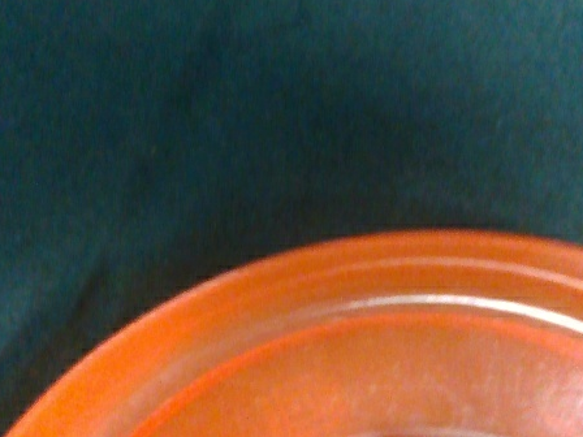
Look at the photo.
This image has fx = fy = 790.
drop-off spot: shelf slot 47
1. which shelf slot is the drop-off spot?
the drop-off spot is shelf slot 47.
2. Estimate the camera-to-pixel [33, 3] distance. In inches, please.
About 6.0 inches
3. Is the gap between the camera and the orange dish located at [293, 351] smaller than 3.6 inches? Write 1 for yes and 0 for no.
0
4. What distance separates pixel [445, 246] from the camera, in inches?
About 5.2 inches
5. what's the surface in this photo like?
it's a dark, blue-green surface that looks plain and a bit blurry.
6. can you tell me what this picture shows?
it's a blurry close-up of part of a round, shiny orange dish-like object against a dark teal background.
